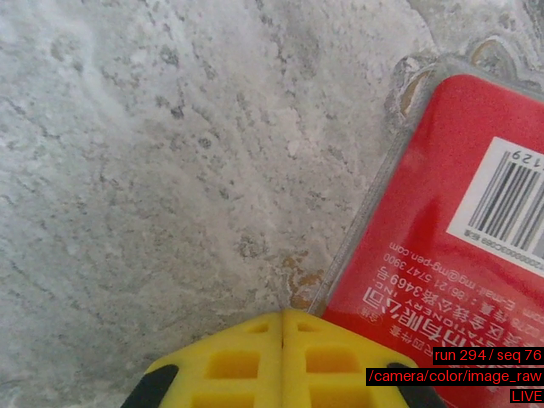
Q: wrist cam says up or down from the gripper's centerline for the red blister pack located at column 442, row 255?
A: up
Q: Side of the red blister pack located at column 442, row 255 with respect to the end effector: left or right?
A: right
